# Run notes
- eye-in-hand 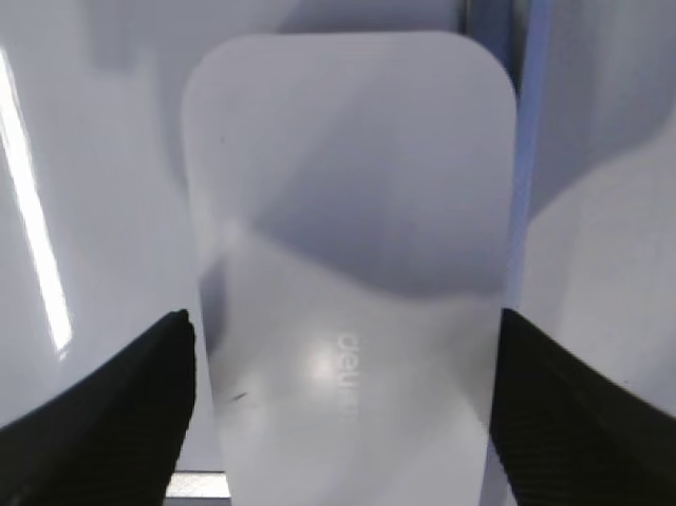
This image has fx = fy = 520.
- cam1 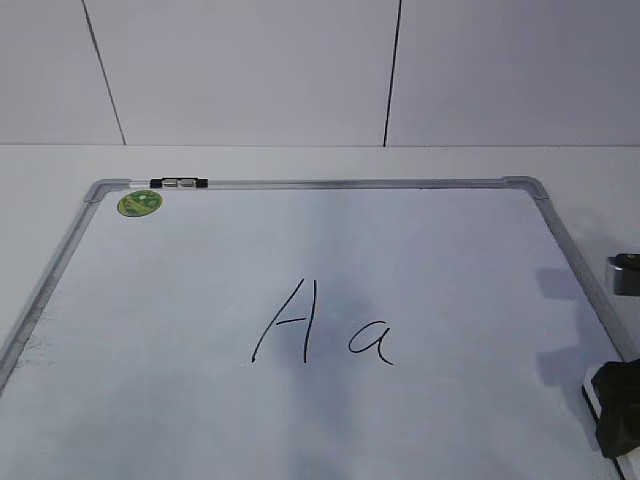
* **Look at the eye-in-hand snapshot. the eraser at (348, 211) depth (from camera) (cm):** 10
